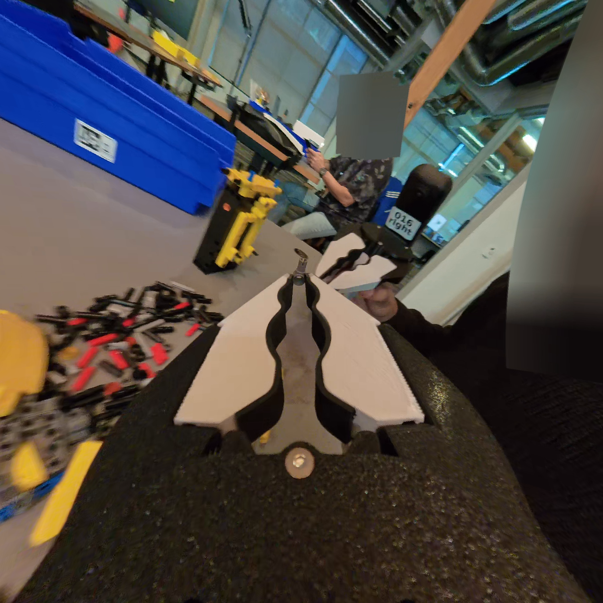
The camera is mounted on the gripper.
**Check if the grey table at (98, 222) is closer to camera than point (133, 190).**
yes

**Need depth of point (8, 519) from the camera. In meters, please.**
0.107 meters

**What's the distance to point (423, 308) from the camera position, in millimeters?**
3096 millimeters

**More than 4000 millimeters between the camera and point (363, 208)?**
no

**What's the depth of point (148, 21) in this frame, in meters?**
4.328 meters

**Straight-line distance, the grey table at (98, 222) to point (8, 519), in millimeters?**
253 millimeters

